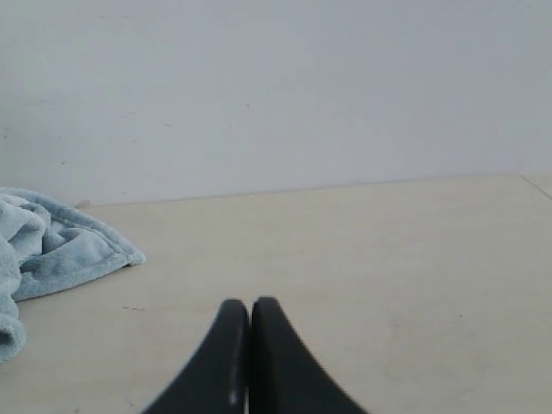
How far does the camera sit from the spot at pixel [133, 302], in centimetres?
49.1 centimetres
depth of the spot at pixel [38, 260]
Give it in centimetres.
50.3 centimetres
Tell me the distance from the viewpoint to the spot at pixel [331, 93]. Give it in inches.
25.4 inches
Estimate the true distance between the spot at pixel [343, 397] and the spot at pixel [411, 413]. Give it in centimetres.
30.9 centimetres
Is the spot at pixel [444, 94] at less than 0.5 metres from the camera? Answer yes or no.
no
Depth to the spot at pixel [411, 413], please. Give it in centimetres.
35.6 centimetres
